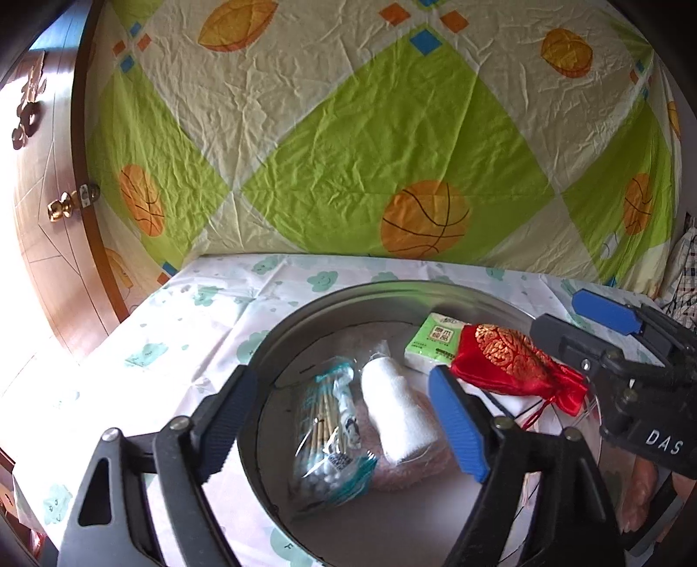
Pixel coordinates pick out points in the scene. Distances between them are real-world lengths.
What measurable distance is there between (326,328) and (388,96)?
1.056 feet

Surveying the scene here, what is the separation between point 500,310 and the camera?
23.7 cm

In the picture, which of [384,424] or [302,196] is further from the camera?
[302,196]

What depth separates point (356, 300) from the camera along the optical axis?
26.6cm

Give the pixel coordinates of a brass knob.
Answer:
(61, 207)

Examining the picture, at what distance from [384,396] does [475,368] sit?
0.063m

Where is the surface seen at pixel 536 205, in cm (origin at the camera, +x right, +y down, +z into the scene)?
(33.8, -16.0, 34.8)

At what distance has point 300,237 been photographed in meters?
0.442

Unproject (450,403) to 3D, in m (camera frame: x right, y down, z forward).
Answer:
(0.040, 0.038, 0.086)

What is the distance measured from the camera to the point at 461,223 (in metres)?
0.390

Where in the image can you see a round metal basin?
[349,297]

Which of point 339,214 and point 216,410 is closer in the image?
point 216,410

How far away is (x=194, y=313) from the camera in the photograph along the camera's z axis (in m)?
0.334

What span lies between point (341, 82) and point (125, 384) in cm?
47.3

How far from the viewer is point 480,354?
0.529 feet

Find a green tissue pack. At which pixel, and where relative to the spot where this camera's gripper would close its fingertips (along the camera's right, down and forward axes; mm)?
(436, 343), offset (88, 6, 102)

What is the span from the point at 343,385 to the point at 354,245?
304 mm

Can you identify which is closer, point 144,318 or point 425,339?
point 425,339

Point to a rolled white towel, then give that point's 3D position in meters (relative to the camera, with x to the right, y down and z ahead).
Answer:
(399,410), at (0.035, 0.068, 0.149)

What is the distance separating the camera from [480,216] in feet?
1.241

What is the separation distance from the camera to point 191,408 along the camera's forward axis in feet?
0.671
